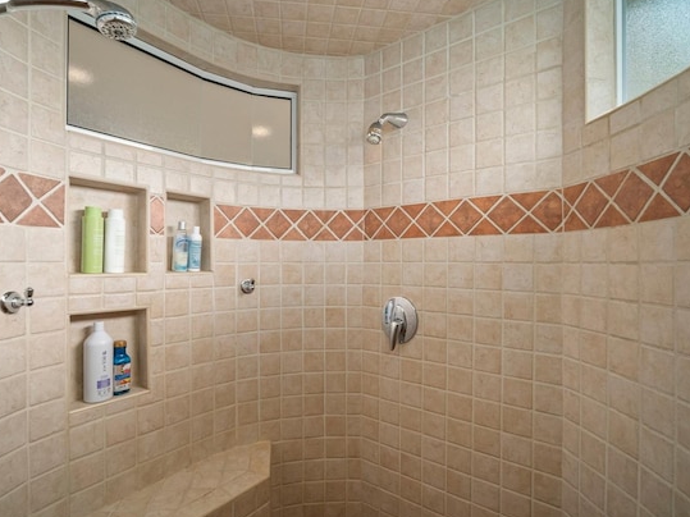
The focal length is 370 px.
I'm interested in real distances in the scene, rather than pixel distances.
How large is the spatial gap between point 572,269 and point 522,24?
3.07 ft

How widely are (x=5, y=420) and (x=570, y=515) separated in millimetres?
1808

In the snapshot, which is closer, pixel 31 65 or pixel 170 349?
pixel 31 65

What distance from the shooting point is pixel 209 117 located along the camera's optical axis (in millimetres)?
1652

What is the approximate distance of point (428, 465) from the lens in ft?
5.33

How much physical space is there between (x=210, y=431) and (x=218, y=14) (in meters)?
1.76

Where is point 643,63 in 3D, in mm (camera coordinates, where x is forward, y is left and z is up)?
(1172, -914, 601)

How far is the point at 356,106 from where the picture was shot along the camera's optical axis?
71.8 inches

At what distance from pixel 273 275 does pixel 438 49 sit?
1.24 meters

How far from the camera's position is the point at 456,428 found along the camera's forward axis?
1558 mm

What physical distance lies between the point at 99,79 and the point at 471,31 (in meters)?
1.46

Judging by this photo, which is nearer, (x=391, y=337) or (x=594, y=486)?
(x=594, y=486)

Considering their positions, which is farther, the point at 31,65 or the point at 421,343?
the point at 421,343

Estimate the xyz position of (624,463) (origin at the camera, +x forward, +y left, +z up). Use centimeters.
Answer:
(112, -81, -60)

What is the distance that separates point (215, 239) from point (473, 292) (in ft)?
3.62

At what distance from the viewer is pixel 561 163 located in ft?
4.49

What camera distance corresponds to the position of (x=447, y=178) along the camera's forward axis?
158cm

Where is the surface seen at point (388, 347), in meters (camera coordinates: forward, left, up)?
(1.74, -0.20, -0.41)

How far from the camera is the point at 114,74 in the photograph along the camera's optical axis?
1354mm

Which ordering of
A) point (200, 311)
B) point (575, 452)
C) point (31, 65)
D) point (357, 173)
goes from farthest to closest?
1. point (357, 173)
2. point (200, 311)
3. point (575, 452)
4. point (31, 65)

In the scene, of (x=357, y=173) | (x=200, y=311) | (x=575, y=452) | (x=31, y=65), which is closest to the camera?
(x=31, y=65)

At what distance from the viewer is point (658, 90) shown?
3.32 feet

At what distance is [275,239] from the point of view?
175 centimetres
